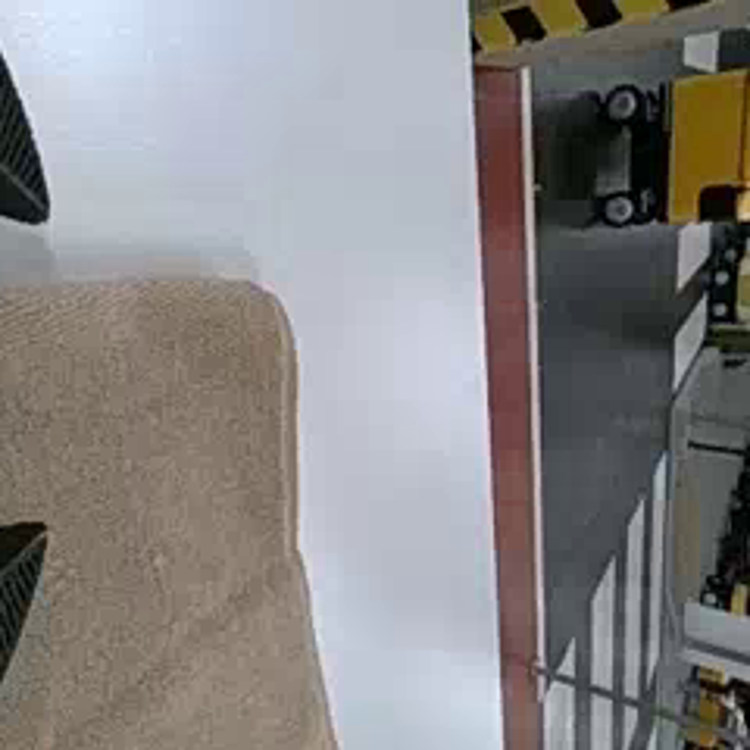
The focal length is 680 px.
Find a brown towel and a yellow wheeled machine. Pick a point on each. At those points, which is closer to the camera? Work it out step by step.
Brown towel: pixel (73, 407), depth ≈ 23.4 cm
Yellow wheeled machine: pixel (685, 173), depth ≈ 345.2 cm
Comparison: 23.4 < 345.2
Closer: brown towel
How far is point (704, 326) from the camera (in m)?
7.411
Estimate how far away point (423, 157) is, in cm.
41.6
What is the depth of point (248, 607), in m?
0.317
